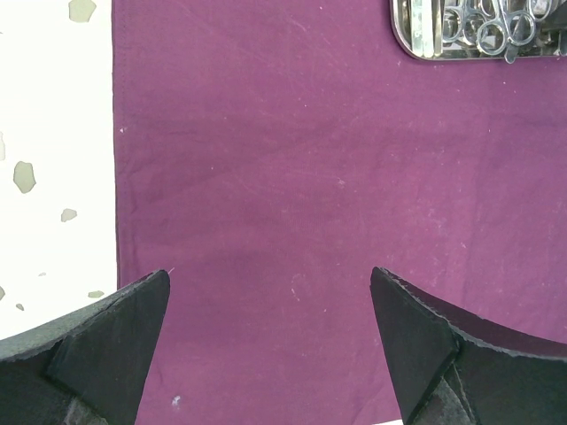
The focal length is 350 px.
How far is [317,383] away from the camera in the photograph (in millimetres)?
299

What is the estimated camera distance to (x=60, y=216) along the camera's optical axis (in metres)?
0.225

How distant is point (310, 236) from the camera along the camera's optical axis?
279 millimetres

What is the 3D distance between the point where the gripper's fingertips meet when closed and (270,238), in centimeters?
12.1

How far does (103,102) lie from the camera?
8.79 inches

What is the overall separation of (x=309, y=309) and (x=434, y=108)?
0.202 m

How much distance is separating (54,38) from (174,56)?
0.071 meters

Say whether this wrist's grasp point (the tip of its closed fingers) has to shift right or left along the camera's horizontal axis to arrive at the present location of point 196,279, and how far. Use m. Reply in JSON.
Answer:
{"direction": "left", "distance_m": 0.061}

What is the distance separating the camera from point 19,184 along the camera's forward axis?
0.216 meters

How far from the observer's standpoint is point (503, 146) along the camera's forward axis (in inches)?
12.79

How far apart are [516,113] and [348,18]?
18.9 centimetres

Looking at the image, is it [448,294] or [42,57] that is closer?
[42,57]

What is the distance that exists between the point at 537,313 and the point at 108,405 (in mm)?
424

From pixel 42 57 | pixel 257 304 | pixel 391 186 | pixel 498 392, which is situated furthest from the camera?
pixel 391 186

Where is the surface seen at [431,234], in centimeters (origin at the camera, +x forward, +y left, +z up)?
(31.4, -12.9, -1.7)

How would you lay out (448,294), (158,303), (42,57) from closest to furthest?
(158,303)
(42,57)
(448,294)

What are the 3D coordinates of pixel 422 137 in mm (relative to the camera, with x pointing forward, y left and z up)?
(296, -114, 67)

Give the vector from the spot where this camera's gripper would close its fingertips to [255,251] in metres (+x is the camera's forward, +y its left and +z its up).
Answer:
(0.118, 0.018, -0.003)

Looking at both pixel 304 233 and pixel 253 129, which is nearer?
pixel 253 129

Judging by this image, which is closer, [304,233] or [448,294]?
[304,233]

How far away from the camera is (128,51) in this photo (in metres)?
0.224

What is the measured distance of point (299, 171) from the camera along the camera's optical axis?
268 mm

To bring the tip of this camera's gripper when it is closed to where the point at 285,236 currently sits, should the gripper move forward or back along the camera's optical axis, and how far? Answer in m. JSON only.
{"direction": "forward", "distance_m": 0.124}

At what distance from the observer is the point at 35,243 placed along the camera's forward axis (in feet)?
0.732

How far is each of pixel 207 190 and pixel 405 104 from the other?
0.580 ft

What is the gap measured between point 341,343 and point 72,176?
0.245m

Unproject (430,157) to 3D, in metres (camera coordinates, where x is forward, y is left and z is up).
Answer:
(0.302, -0.124, 0.051)
